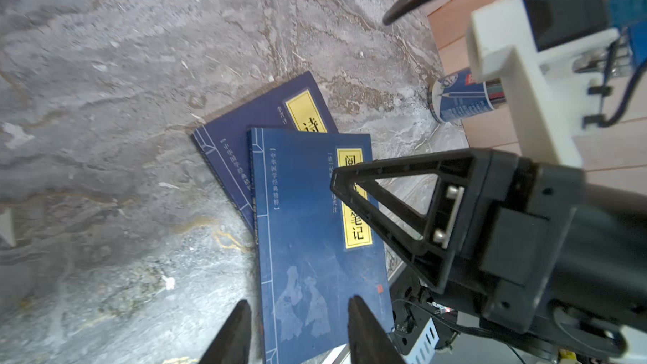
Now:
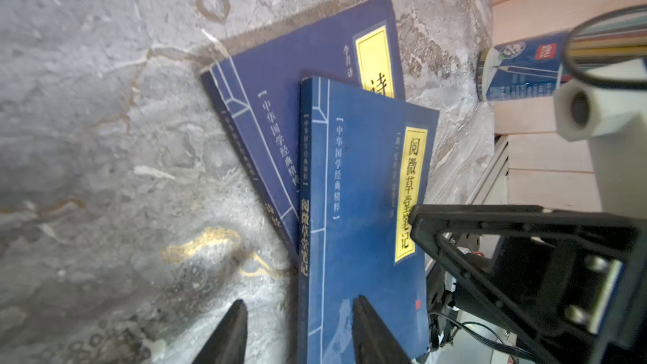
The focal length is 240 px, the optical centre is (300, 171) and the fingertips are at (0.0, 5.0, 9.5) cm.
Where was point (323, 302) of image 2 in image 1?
[271, 262]
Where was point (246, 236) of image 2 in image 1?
[222, 222]
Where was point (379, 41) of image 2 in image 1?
[305, 99]
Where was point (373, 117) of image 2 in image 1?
[303, 145]
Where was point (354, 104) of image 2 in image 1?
[285, 139]
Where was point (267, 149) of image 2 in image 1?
[228, 170]
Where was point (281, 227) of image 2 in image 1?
[242, 216]
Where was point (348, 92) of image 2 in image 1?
[279, 133]
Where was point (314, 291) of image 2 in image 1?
[264, 255]
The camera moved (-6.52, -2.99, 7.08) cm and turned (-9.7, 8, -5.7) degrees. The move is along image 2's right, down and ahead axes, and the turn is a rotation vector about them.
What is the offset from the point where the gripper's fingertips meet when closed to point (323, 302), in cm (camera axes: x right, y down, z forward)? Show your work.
Match in image 1: (271, 262)
Lens distortion: small
Corrected for the turn = (271, 262) rotated by (9.7, -8, 5.7) degrees = (232, 215)
Shift in x = 232 − 323 = -91 px
Pixels from centre = 232 − 300 = -68 px
Depth = (focal length × move right − pixels from centre × move ahead) ÷ shift = (240 × (-6.52) − (-68) × 7.08) ÷ (-91) = (-1564.8 − (-481.44)) ÷ (-91) = -1083.36 ÷ (-91) = 11.9 cm
Right of the camera ≈ 1.2 cm
Down from the camera ≈ 6.1 cm
Offset = (right, down, depth) − fingertips = (1.2, 6.1, 11.9) − (0.0, 5.0, 9.5) = (1.2, 1.1, 2.4) cm
Is that point where the fingertips would close? no
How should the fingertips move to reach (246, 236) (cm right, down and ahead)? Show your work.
Match in image 1: (222, 222)
Lens distortion: small
Corrected for the turn = (222, 222) rotated by (9.7, -8, 5.7) degrees = (182, 172)
Shift in x = 182 − 246 = -64 px
Pixels from centre = 182 − 300 = -118 px
Depth = (focal length × move right − pixels from centre × move ahead) ÷ shift = (240 × (-6.52) − (-118) × 7.08) ÷ (-64) = (-1564.8 − (-835.44)) ÷ (-64) = -729.36 ÷ (-64) = 11.4 cm
Right of the camera ≈ -2.5 cm
Down from the camera ≈ 2.9 cm
Offset = (right, down, depth) − fingertips = (-2.5, 2.9, 11.4) − (0.0, 5.0, 9.5) = (-2.5, -2.1, 1.9) cm
Is that point where the fingertips would close? no
